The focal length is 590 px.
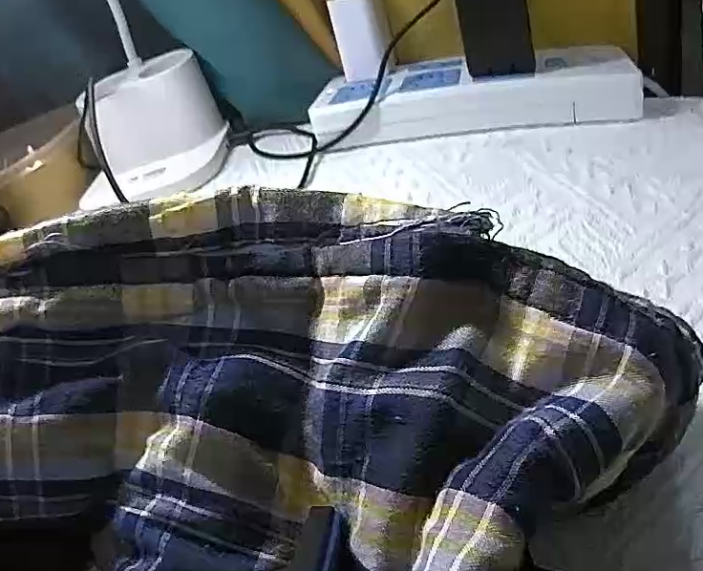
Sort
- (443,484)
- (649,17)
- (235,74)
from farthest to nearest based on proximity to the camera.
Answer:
(235,74) → (649,17) → (443,484)

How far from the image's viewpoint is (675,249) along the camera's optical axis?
7.78 inches

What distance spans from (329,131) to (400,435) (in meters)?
0.26

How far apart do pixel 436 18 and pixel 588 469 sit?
0.31m

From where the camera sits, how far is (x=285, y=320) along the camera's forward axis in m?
0.13

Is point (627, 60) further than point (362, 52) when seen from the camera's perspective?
No

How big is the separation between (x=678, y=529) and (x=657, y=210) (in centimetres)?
14.5

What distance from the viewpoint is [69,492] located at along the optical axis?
115 mm

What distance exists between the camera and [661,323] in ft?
0.35

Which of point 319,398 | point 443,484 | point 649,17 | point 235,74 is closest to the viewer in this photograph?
point 443,484

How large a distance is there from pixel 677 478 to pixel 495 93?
23.3 centimetres

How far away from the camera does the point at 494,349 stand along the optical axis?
110 mm

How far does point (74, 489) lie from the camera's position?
0.378ft

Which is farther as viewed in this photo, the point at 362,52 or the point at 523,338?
the point at 362,52

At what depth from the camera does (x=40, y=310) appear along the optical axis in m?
0.13

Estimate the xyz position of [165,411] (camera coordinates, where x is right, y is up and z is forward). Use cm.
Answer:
(-4.2, -2.7, 12.4)

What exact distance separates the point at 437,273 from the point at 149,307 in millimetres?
67

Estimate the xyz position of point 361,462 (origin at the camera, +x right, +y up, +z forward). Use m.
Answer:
(0.002, -0.033, 0.107)

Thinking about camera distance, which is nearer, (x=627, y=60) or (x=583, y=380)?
(x=583, y=380)

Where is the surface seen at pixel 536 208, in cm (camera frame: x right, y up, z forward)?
(7.8, 3.4, 24.2)

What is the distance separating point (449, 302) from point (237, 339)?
0.05 m

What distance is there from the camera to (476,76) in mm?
313

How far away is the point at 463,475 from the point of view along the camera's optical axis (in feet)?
0.31
